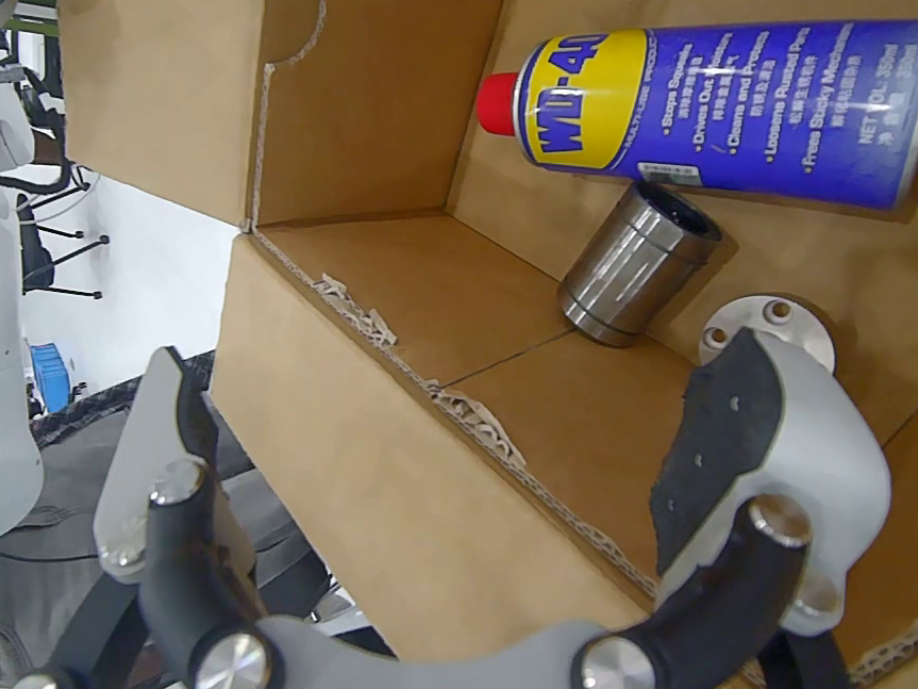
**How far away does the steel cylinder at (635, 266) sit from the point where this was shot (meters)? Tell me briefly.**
Looking through the camera, the steel cylinder at (635, 266) is about 0.242 meters away.

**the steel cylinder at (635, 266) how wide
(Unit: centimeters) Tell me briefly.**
To grasp the steel cylinder at (635, 266), the gripper must open about 4.8 centimeters.

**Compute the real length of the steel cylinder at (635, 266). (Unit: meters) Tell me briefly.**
Judging from the image, the steel cylinder at (635, 266) is about 0.083 meters long.

